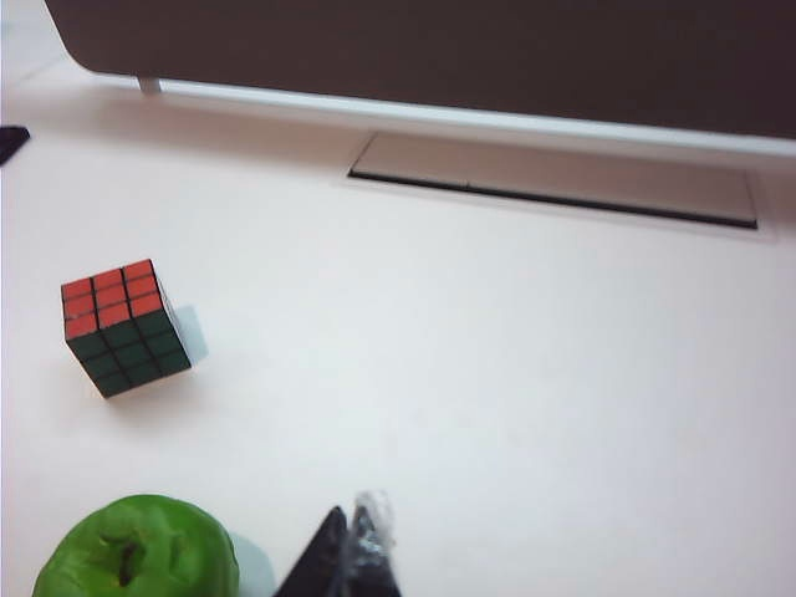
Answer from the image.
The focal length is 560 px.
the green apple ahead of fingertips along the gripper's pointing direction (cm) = 8.0
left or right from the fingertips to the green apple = left
